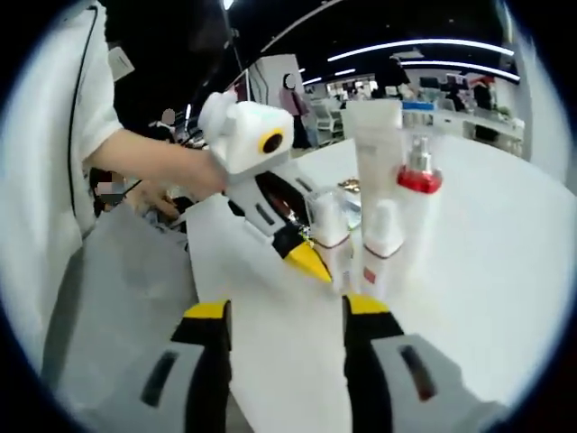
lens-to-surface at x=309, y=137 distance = 336.6cm
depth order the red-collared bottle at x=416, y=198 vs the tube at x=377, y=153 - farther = The tube
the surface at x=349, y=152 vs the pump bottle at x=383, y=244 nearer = The pump bottle at x=383, y=244
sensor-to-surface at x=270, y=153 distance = 16.3cm
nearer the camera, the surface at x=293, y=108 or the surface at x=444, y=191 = The surface at x=444, y=191
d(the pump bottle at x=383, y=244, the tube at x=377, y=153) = 8.2cm
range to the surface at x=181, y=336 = 6.4cm
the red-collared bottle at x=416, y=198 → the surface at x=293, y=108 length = 341.4cm
